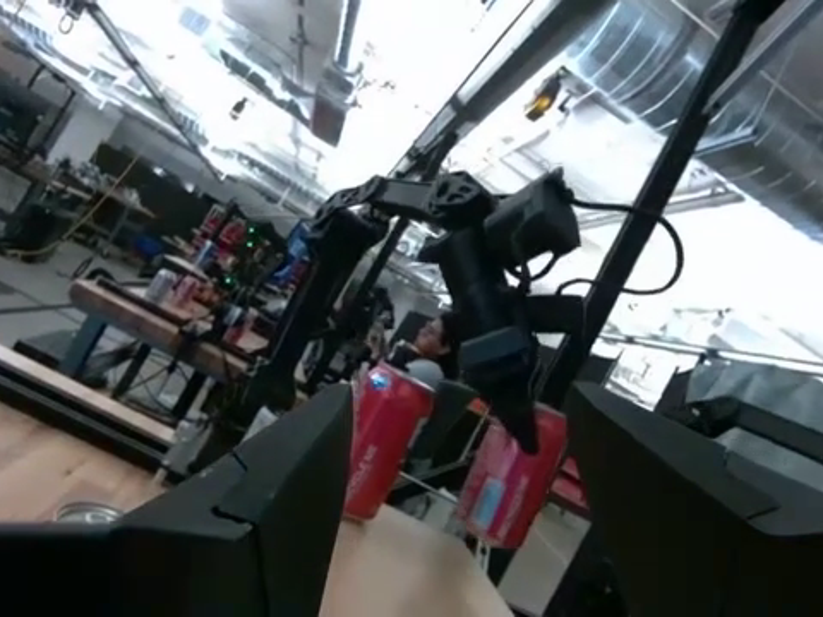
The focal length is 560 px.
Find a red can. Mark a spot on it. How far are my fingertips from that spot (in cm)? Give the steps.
Where the fingertips would meet: at (466, 410), depth: about 11.0 cm
Red can: at (508, 482), depth: about 46.5 cm
Ahead = object depth - fingertip depth = 46.5 - 11.0 = 35.5 cm
Right of the fingertips: about 6.8 cm
Down from the fingertips: about 12.3 cm
Distance = sqrt(ahead^2 + right^2 + down^2) = sqrt(35.5^2 + 6.8^2 + 12.3^2) = 38.2 cm
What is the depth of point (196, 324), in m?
1.880
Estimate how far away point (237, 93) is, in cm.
533.4
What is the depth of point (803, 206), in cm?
258.1
